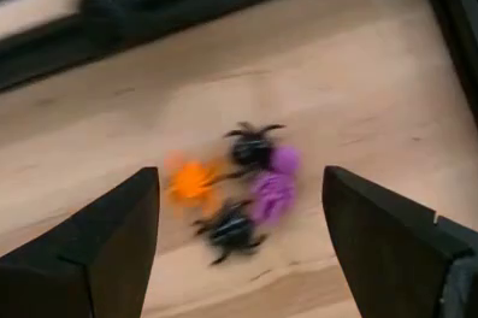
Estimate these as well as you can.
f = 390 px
**Question:** From the purple skeleton, is the gripper toward the left or right edge of the image?
**Answer:** left

**Question:** Express, in the camera's frame, the shift needed to bring the orange spider @ 193,176 to the location of the black spider @ 230,228: left/right, up/down, forward/back. [millimetres]
**Answer:** right by 17, down by 23, back by 1

**Question:** Does pushing the gripper 100 mm ahead make its fingertips overshoot the purple skeleton?
**Answer:** yes

**Question:** Approaching the purple skeleton: gripper down or up in the image?
**Answer:** down

